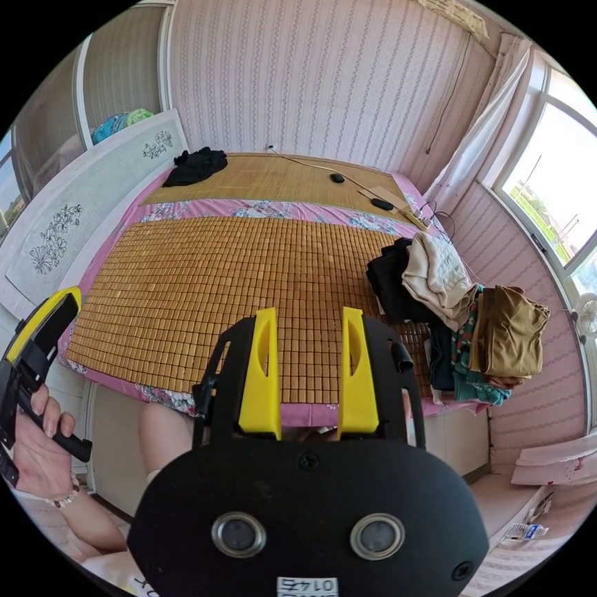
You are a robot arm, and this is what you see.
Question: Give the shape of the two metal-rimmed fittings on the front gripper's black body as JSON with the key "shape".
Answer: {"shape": "circular"}

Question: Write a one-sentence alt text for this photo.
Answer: A fisheye view past a black and yellow gripper shows piles of clothes on a bed covered with a woven mat, beside a bright window.

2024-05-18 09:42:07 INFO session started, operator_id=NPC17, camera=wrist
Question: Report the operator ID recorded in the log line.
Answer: The operator ID in the log line is NPC17.

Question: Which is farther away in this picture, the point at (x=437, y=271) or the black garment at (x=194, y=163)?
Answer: black garment

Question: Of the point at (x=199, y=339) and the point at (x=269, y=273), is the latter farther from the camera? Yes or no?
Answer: yes

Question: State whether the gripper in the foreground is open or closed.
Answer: It is open.

